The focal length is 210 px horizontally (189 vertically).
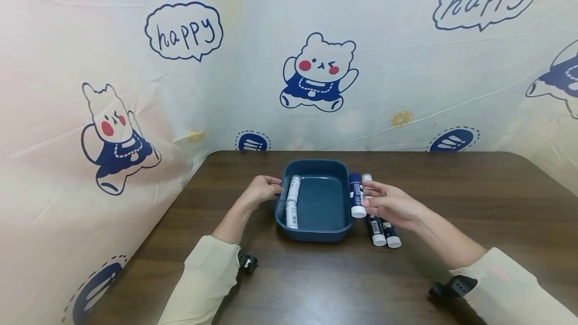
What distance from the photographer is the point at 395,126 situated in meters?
0.634

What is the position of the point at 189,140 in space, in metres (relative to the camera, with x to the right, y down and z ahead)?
(-0.321, -0.072, 0.634)

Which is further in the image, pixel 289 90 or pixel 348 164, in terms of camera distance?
pixel 348 164

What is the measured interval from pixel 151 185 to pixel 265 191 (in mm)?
276

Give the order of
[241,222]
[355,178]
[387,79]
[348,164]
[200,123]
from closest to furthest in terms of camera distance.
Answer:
[241,222] → [355,178] → [387,79] → [200,123] → [348,164]

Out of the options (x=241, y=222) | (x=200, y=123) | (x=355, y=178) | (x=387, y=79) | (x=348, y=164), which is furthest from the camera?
(x=348, y=164)

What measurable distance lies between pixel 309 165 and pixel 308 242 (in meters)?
0.225

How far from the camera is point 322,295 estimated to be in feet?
1.186

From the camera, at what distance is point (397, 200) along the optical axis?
14.09 inches

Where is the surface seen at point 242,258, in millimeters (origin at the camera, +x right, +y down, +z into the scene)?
(-91, 181, 357)

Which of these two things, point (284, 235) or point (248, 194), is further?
point (284, 235)

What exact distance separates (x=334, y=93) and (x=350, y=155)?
0.257 metres

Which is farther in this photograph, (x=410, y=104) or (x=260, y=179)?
(x=410, y=104)

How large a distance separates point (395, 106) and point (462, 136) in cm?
25.6

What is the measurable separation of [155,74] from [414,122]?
0.694 metres

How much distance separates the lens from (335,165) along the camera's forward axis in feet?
1.869

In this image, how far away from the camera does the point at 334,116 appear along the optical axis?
2.043 feet

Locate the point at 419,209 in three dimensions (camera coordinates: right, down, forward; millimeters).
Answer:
(198, 85, 343)

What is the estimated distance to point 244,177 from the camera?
0.646 metres

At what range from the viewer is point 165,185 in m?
0.534

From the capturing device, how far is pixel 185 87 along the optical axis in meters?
0.539

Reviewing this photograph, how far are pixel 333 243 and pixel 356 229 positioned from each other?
0.064 metres

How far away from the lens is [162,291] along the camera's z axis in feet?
1.183
